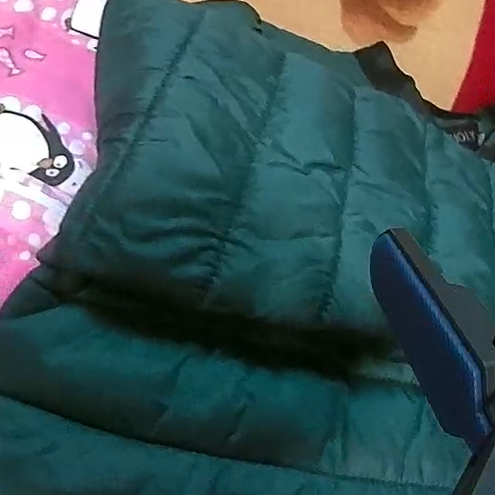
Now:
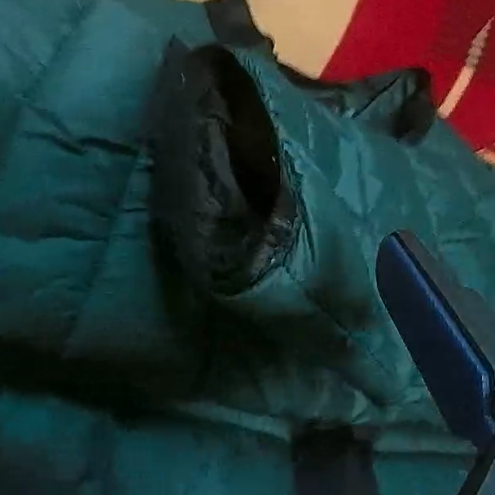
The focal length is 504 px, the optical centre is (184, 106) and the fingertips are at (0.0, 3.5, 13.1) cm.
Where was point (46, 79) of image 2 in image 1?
[268, 119]
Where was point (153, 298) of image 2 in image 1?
[368, 281]
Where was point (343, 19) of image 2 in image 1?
[466, 55]
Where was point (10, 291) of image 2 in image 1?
[277, 280]
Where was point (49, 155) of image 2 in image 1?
[286, 176]
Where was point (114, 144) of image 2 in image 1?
[330, 165]
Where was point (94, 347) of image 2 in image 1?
[337, 319]
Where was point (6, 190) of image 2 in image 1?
[259, 205]
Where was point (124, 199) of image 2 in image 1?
[345, 206]
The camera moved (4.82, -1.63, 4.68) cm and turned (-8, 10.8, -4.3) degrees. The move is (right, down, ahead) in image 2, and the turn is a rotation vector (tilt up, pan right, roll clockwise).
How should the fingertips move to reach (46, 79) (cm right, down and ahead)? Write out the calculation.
In image 1: (268, 119)
Lens distortion: small
Without the rotation = (268, 119) rotated by (8, -10.8, 4.3) degrees = (174, 51)
Shift in x = 174 - 46 = 128 px
Pixels from centre = 174 - 184 = -10 px
Depth = (focal length * move right - pixels from centre * move ahead) / shift = (504 * 4.82 - (-10) * 4.68) / 128 = (2429.28 - (-46.8)) / 128 = 2476.08 / 128 = 19.3 cm
Right of the camera ~ -5.5 cm
Down from the camera ~ -1.1 cm
Offset = (right, down, depth) - fingertips = (-5.5, -1.1, 19.3) - (0.0, 3.5, 13.1) = (-5.5, -4.6, 6.2) cm
Between the fingers? no
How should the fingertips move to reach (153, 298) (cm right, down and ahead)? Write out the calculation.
In image 1: (368, 281)
Lens distortion: too large to triangulate
Estimated depth ~ 15.5 cm
Right of the camera ~ -1.0 cm
Down from the camera ~ 6.2 cm
Offset = (right, down, depth) - fingertips = (-1.0, 6.2, 15.5) - (0.0, 3.5, 13.1) = (-1.0, 2.7, 2.4) cm
Between the fingers? no
